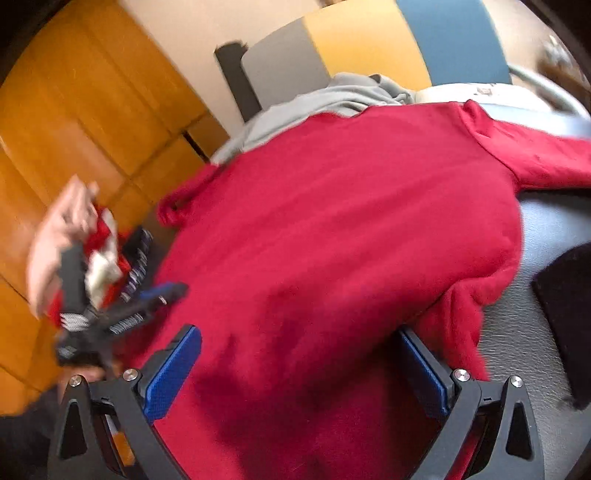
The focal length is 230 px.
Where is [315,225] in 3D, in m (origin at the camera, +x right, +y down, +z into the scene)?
(0.016, -0.025, 0.178)

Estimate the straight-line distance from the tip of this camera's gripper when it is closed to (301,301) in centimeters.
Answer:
1.7

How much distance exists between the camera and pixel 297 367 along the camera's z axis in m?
0.122

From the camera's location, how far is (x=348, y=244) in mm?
150

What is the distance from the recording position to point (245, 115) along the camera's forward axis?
104.9 centimetres

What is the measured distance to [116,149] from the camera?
75.7 cm

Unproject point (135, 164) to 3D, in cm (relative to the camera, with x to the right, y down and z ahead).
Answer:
(-81.2, -47.0, 87.2)

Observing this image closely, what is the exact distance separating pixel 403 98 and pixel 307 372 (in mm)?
847

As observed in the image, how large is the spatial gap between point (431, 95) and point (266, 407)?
2.672ft

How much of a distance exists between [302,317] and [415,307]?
0.223 feet

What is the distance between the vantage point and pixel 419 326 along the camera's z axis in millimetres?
109

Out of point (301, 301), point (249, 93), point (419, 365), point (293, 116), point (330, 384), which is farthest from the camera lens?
point (249, 93)

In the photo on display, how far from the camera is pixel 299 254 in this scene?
16.8 centimetres

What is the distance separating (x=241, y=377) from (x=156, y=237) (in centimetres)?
49.2

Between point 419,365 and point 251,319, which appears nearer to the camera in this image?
point 419,365

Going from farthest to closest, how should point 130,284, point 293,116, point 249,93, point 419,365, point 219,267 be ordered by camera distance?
point 249,93 → point 293,116 → point 130,284 → point 219,267 → point 419,365

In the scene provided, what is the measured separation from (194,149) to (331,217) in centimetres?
134.6

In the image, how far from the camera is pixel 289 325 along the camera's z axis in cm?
14.0

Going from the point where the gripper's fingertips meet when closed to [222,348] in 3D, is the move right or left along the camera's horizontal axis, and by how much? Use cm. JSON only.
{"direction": "left", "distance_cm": 5.6}

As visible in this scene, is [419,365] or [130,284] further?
[130,284]

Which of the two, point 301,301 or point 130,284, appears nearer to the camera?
point 301,301

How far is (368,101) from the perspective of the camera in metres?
0.560

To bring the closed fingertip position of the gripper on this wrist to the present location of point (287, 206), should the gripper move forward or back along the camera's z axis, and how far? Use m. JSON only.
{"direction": "forward", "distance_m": 0.084}

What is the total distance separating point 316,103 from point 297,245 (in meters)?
0.681

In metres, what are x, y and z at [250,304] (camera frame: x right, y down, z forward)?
(-0.033, 0.035, 0.163)

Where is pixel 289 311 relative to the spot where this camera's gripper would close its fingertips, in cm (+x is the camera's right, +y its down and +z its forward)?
(-0.5, -0.1, 1.6)

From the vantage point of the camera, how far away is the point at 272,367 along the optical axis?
130 mm
